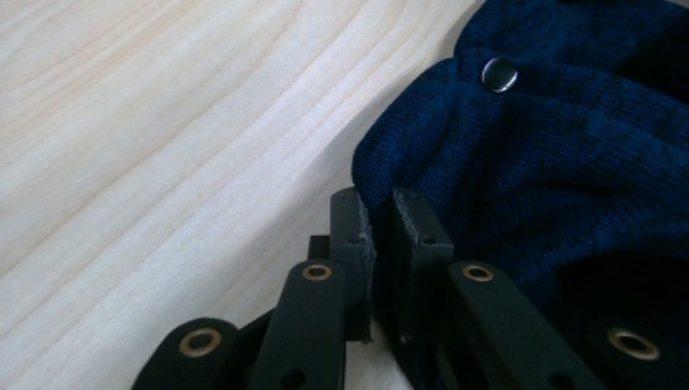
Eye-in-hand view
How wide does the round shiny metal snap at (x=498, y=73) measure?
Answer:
1.3 centimeters
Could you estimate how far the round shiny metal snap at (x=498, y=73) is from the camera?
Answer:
12.3 centimeters
